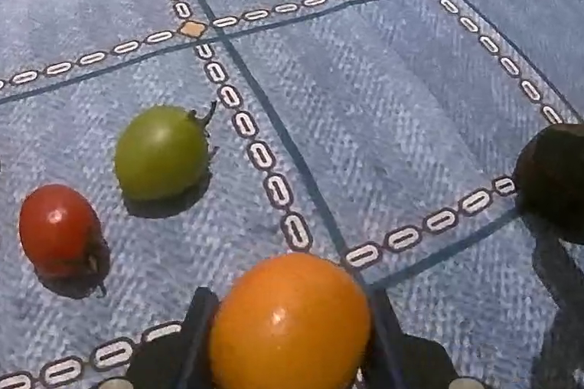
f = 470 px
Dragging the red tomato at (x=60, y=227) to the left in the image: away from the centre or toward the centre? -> away from the centre
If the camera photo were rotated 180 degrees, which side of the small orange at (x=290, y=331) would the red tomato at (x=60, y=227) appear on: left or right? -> right
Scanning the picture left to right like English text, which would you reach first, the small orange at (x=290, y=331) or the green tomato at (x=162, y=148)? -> the green tomato
